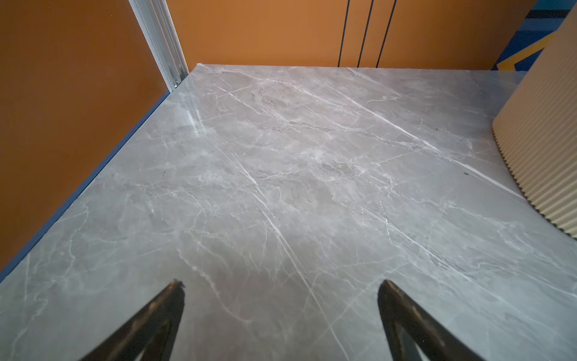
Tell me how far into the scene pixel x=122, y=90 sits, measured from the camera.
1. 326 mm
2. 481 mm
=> 1.
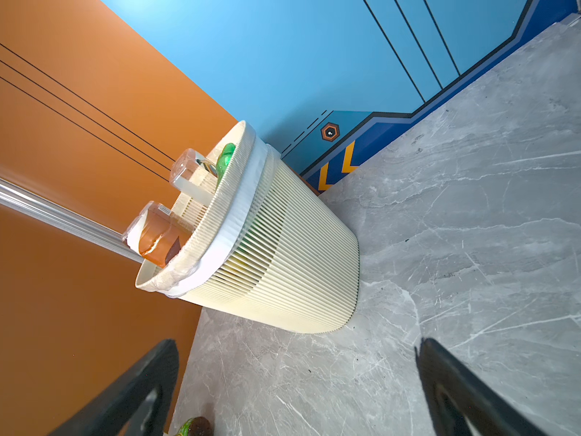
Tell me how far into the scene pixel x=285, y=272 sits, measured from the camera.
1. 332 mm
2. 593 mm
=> 1.
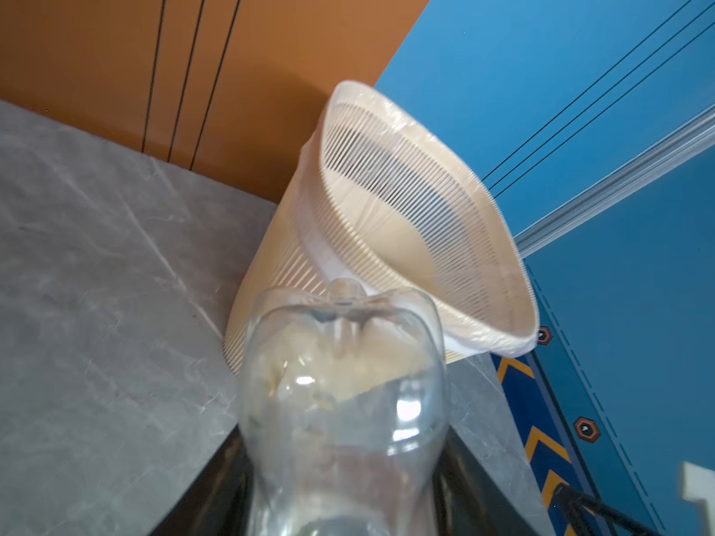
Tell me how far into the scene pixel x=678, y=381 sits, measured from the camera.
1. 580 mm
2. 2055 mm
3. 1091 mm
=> 1.
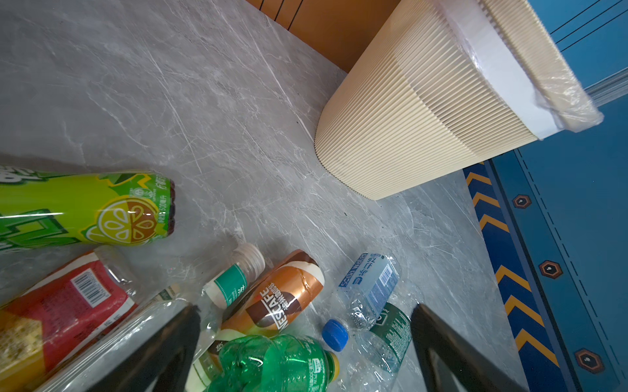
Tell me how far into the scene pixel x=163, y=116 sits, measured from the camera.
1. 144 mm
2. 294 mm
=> 2.
